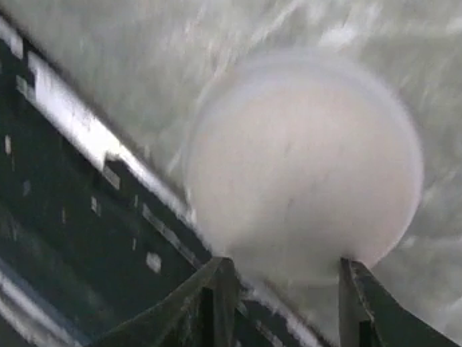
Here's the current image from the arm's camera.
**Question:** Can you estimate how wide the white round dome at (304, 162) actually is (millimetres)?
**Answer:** 63 mm

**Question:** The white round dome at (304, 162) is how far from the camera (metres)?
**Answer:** 0.148 m

